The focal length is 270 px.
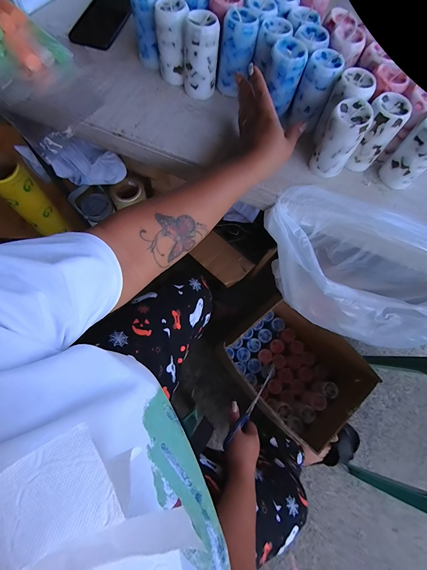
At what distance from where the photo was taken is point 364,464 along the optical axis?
3.208ft

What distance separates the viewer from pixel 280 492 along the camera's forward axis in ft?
1.641

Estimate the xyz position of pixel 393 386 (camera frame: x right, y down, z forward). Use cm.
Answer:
(71.7, 40.4, 106.7)

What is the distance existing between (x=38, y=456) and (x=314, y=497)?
112.8 centimetres

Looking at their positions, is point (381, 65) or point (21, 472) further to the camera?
point (381, 65)

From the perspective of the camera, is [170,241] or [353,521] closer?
[170,241]

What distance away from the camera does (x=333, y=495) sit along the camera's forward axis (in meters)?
0.928

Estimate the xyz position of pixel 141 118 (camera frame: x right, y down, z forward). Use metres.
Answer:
(-0.115, -0.267, 0.431)

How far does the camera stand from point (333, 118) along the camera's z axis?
0.340m

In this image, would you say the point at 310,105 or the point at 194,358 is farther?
the point at 194,358

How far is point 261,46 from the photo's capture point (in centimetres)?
39.9

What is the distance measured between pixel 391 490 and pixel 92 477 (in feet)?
3.254

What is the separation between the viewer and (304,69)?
14.89 inches

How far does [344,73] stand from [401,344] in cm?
47.2

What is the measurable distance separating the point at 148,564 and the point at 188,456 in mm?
89

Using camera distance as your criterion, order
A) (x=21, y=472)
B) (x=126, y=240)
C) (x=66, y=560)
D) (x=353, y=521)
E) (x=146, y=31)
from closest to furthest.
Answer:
(x=21, y=472) < (x=66, y=560) < (x=126, y=240) < (x=146, y=31) < (x=353, y=521)

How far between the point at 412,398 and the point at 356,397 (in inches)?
21.30

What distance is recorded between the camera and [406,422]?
103.2cm

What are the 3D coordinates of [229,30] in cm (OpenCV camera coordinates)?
(2.2, -36.3, 38.4)

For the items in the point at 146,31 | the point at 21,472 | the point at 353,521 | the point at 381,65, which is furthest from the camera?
the point at 353,521

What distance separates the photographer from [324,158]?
1.263ft

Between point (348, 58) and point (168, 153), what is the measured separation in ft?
0.963

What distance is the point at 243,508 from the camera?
1.336 ft
